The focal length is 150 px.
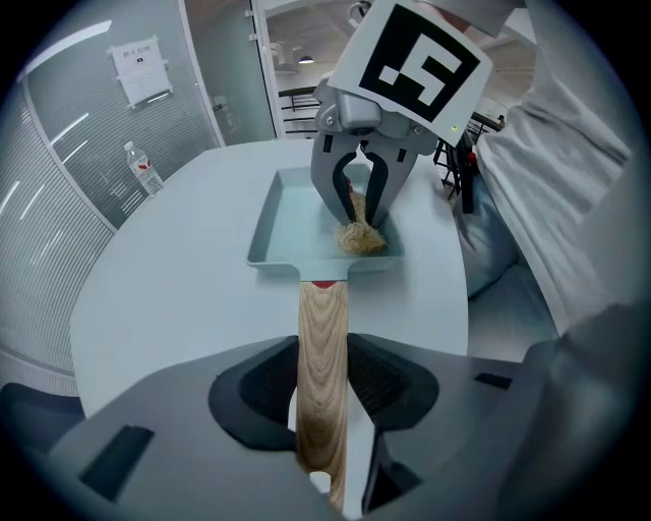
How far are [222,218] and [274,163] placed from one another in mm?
197

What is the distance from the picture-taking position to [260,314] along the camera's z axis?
155 millimetres

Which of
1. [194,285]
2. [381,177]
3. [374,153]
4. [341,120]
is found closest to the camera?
[341,120]

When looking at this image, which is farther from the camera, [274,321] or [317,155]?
[274,321]

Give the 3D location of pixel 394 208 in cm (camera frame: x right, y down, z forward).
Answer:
(11.7, -8.6, 23.4)

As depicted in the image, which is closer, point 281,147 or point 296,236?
point 296,236

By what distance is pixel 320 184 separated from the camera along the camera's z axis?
14.6 centimetres

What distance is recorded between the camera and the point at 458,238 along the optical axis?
0.198 metres

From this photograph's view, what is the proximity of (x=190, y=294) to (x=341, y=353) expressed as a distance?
20.4 cm

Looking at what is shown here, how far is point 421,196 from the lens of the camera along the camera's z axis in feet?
0.816

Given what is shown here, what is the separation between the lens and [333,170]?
0.432 feet

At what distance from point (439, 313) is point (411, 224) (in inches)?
5.36

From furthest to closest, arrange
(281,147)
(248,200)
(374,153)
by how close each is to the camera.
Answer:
(281,147), (248,200), (374,153)

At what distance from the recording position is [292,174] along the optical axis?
0.245 meters

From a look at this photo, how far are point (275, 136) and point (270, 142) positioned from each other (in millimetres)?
1548

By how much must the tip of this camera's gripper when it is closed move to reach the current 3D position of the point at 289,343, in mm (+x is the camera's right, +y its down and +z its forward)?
(-29, -2, -23)

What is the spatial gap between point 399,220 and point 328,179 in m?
0.139

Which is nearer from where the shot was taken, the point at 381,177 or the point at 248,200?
the point at 381,177

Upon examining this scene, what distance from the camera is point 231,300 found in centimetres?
16.3

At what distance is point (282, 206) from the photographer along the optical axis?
0.242 metres

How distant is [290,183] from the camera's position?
10.02 inches

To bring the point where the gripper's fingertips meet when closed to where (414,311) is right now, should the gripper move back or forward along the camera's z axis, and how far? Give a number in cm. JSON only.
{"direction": "forward", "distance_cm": 3.9}

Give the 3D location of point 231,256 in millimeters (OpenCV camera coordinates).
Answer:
(-129, -5, 197)

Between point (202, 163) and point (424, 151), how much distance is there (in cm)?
66.0

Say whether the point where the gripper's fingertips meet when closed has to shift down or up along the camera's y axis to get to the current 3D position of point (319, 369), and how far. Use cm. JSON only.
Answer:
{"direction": "down", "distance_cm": 2.3}

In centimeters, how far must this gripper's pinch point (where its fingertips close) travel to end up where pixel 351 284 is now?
7.1

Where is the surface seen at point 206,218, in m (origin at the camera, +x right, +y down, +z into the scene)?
(-0.220, -0.080, 0.246)
